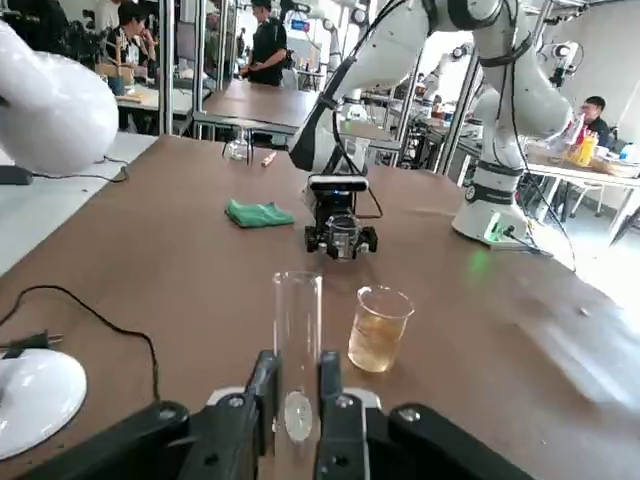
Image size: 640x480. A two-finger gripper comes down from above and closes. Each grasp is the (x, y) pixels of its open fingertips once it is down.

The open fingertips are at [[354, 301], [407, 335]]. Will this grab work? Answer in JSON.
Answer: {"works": true}

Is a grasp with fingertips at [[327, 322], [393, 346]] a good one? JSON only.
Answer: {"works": false, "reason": "slips"}

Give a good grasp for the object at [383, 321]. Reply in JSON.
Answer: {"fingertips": [[349, 307], [412, 327]]}

